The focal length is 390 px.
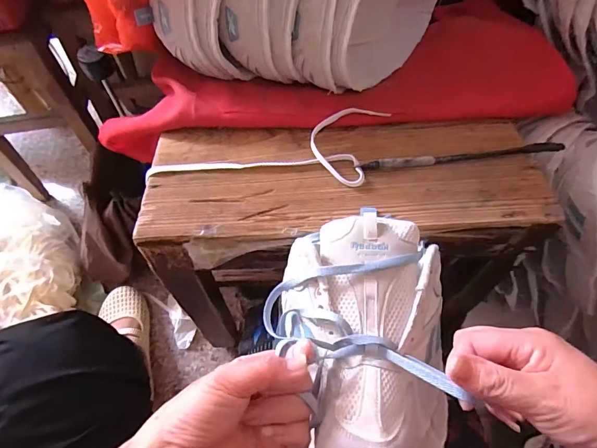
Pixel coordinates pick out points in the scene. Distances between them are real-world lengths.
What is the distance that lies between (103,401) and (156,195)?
19.7cm

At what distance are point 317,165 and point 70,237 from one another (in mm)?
698

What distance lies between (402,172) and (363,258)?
0.471 ft

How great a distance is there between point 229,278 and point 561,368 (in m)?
0.537

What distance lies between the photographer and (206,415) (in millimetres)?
249

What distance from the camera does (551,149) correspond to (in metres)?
0.430

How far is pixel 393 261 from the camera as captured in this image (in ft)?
1.036

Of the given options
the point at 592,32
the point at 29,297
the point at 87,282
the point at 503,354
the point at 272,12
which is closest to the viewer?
the point at 503,354

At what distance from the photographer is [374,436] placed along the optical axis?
26.7 centimetres

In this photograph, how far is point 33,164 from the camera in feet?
3.379

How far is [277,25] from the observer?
15.34 inches

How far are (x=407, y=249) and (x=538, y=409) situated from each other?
13.9cm

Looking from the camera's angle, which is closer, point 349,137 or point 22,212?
point 349,137

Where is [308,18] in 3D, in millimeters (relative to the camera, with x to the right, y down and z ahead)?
(10, -203, 381)

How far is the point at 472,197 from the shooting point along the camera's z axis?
0.405 m

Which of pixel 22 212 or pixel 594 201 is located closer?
pixel 594 201

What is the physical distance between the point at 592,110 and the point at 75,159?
110.1 centimetres

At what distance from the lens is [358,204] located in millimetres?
397

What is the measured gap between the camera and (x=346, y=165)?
0.415m

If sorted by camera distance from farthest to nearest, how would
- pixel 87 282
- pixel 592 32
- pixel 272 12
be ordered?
1. pixel 87 282
2. pixel 592 32
3. pixel 272 12

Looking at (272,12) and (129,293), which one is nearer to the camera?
(272,12)

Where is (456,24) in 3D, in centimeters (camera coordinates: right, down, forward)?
(21.9, -27.8, 53.8)

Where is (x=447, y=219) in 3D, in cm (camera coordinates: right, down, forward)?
(15.2, -0.5, 39.6)
